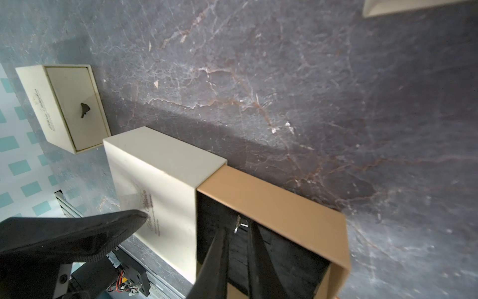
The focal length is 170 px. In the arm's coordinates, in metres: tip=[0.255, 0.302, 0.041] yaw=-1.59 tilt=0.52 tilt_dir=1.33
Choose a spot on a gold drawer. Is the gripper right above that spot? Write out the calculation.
Gold drawer: at (271, 204)
Spot straight below the gripper: (258, 205)
Error right in the image: about 0.015 m
Error up in the image: about 0.021 m
Image right, in the arm's axes = (cos(yaw), sin(yaw)) = (cos(-1.59), sin(-1.59)) = (-0.019, -1.000)
Image up, in the arm's axes = (-sin(yaw), cos(yaw)) = (1.000, -0.019)
Move = error right * image right + error up * image up = 0.015 * (-0.019, -1.000) + 0.021 * (1.000, -0.019) = (0.021, -0.015) m
Target = tip + move = (0.255, 0.302) + (0.021, -0.015) = (0.276, 0.287) m
Distance to move = sqrt(0.021^2 + (-0.015)^2) = 0.026 m
Lined up (within 0.02 m)? 0.026 >= 0.02, so no
